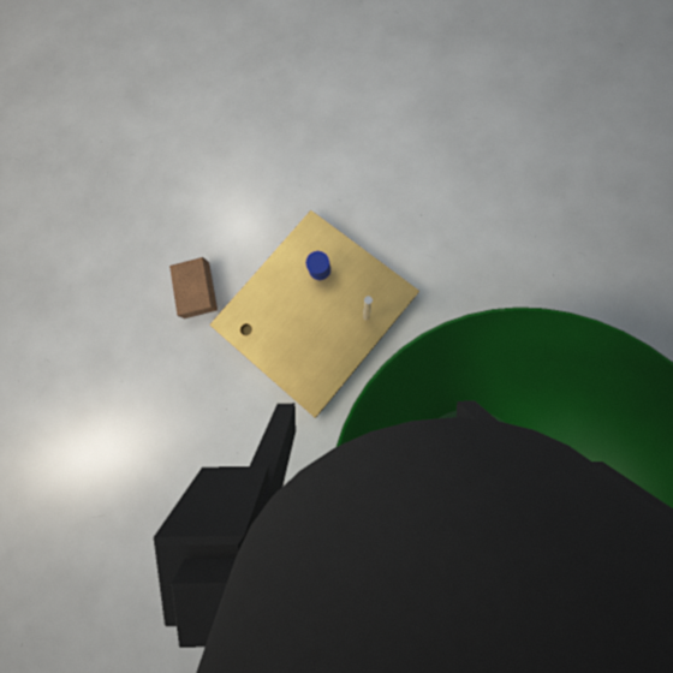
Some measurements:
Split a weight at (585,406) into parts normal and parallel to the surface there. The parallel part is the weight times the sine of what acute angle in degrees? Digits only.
51
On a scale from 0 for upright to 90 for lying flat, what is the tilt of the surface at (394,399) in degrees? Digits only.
38
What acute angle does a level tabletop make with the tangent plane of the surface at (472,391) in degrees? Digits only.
41
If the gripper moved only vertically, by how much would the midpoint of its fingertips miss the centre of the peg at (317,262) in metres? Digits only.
0.13
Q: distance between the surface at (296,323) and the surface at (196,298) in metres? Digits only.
0.10
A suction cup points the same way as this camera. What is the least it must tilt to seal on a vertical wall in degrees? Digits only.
80
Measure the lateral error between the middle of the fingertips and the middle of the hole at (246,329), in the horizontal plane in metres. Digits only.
0.13
